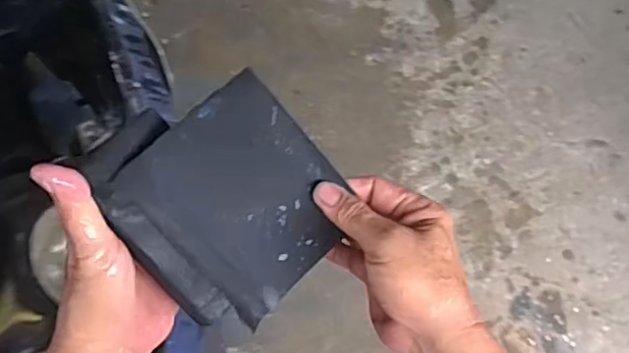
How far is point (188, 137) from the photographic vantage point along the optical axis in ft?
1.245

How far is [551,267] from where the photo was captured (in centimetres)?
165.7

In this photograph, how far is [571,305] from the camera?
1594 millimetres

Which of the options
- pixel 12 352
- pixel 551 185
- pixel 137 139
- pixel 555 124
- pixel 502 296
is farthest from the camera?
pixel 555 124

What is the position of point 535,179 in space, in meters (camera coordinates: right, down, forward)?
(0.671, 0.008, 1.801)

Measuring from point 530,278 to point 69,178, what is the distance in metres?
1.509

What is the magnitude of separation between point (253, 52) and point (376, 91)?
0.435 m

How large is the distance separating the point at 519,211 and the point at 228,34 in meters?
1.098

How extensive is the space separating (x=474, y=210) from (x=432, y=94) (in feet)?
1.483

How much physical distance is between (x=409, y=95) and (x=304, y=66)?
0.370 meters

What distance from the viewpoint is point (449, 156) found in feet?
5.944

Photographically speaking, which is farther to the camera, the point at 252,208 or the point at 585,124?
the point at 585,124

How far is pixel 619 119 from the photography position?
77.47 inches

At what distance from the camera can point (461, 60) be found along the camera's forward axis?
208.0cm

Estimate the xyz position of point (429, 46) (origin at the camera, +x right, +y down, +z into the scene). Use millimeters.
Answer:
(409, -463, 2111)

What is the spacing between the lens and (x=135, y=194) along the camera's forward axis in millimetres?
371

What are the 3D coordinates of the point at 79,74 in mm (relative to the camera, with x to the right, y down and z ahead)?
(-532, -230, 1342)

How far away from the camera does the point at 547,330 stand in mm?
1547

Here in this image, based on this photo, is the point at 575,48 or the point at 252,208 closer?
the point at 252,208

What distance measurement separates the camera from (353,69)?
202.1 cm

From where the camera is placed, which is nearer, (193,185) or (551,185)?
(193,185)

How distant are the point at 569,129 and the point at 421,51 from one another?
562mm

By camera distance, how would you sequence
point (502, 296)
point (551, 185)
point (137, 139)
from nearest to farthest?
point (137, 139) < point (502, 296) < point (551, 185)
